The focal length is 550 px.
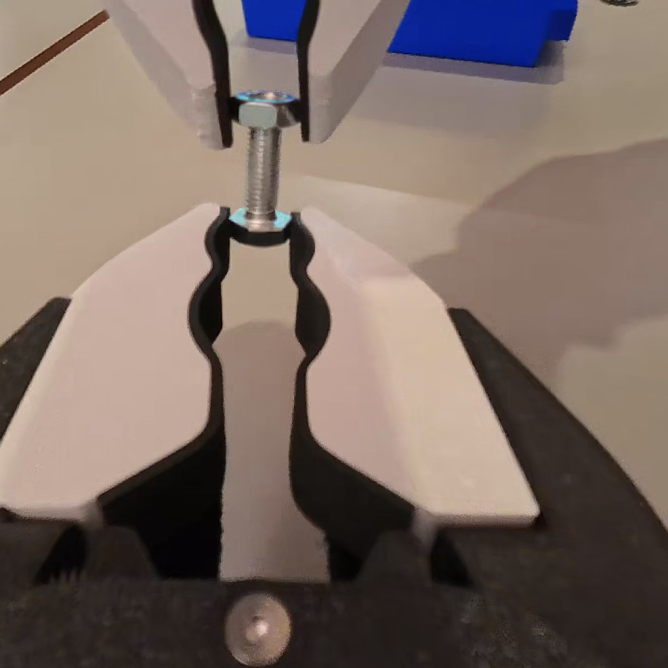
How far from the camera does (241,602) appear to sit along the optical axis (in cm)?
5.5

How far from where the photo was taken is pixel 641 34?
50.8cm

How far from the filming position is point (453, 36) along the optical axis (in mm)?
447

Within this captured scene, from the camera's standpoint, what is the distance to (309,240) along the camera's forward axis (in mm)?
111

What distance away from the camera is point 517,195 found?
34.4cm

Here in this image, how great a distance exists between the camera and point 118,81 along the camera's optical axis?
0.43 metres

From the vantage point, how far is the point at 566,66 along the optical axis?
462 mm

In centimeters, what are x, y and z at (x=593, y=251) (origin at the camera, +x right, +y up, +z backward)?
(13.8, 5.0, -31.6)

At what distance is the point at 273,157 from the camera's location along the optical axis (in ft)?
0.37

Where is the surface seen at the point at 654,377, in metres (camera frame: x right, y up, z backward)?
(0.136, -0.014, -0.265)

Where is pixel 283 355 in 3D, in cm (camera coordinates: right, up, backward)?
(-2.6, -0.7, -26.0)

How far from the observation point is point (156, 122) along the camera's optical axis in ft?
1.27
